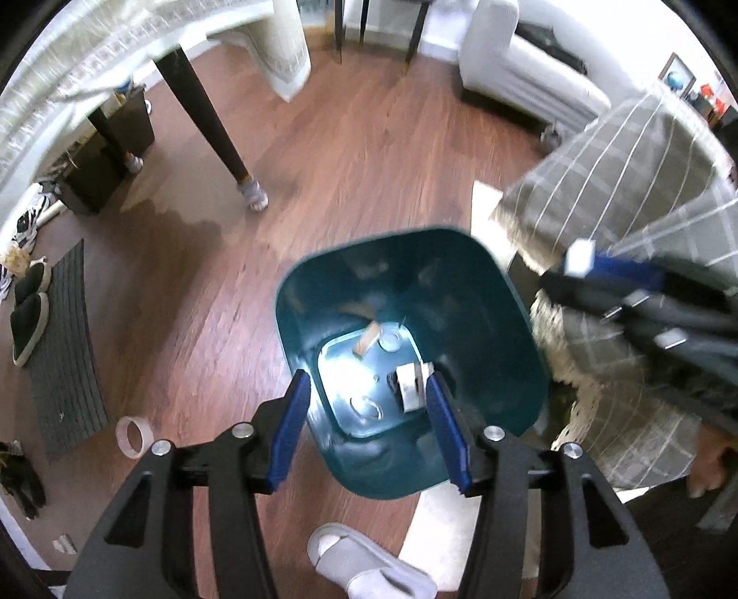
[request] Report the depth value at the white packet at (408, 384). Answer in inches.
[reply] 18.0 inches
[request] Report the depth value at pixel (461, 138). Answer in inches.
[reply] 30.4 inches
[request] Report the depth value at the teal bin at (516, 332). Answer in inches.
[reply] 10.4 inches
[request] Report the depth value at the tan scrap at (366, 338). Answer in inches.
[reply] 19.0 inches
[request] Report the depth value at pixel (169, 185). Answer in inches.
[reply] 23.2 inches
